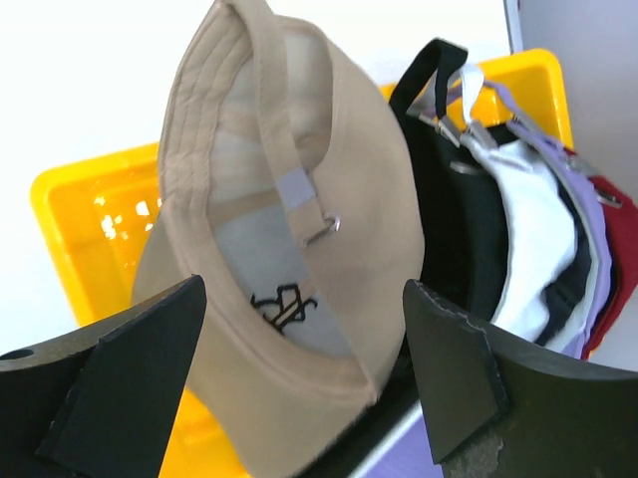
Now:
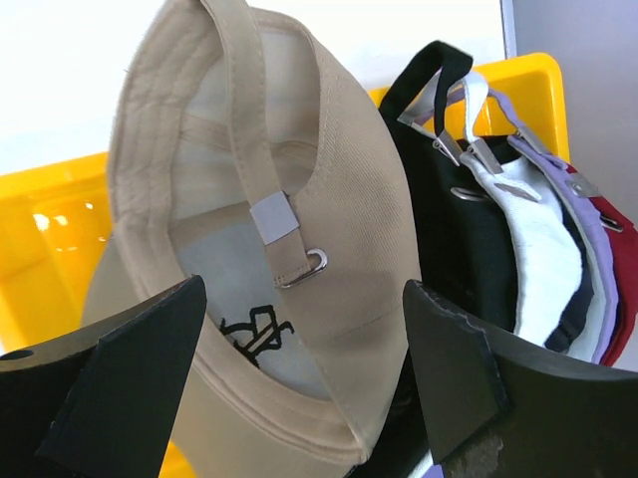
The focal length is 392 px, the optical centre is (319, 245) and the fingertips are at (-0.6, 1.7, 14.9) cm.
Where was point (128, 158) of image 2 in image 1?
[175, 145]
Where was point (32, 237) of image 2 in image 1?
[94, 216]
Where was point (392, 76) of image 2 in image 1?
[400, 73]
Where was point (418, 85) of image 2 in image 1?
[422, 79]
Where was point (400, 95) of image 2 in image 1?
[407, 89]
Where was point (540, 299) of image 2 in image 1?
[530, 252]
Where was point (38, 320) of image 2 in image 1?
[98, 285]
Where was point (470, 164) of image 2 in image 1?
[467, 143]
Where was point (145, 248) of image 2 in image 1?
[187, 225]
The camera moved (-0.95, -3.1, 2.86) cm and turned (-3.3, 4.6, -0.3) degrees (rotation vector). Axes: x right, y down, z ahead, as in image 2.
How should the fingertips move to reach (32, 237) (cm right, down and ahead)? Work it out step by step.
In image 1: (94, 216)
Lens distortion: small
Without the rotation = (94, 216) rotated by (3.3, -4.6, 0.3) degrees = (49, 190)
Shift in y = 190 − 237 = -47 px
Pixels from centre = 190 − 245 = -55 px
Depth = (focal length × move down − pixels from centre × move ahead) ÷ shift = (392 × (-3.1) − (-55) × 2.86) ÷ (-47) = (-1215.2 − (-157.3)) ÷ (-47) = -1057.9 ÷ (-47) = 22.5 cm
Right of the camera ≈ -16.7 cm
Down from the camera ≈ -0.4 cm
From the fingertips = (right, down, depth) − fingertips = (-16.7, -0.4, 22.5) − (-0.6, 1.7, 14.9) = (-16.1, -2.1, 7.6) cm
Between the fingers? no
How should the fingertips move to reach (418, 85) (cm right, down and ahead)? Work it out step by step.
In image 1: (422, 79)
Lens distortion: small
Without the rotation = (422, 79) rotated by (3.3, -4.6, 0.3) degrees = (392, 55)
Shift in y = 55 − 85 = -30 px
Pixels from centre = 55 − 245 = -190 px
Depth = (focal length × move down − pixels from centre × move ahead) ÷ shift = (392 × (-3.1) − (-190) × 2.86) ÷ (-30) = (-1215.2 − (-543.4)) ÷ (-30) = -671.8 ÷ (-30) = 22.4 cm
Right of the camera = (x − centre x) × depth ÷ focal length = (418 − 319) × 22.4 ÷ 392 = 5.7 cm
Down from the camera = (y − centre y) × depth ÷ focal length = (85 − 245) × 22.4 ÷ 392 = -9.1 cm
From the fingertips = (right, down, depth) − fingertips = (5.7, -9.1, 22.4) − (-0.6, 1.7, 14.9) = (6.3, -10.8, 7.5) cm
Between the fingers? no
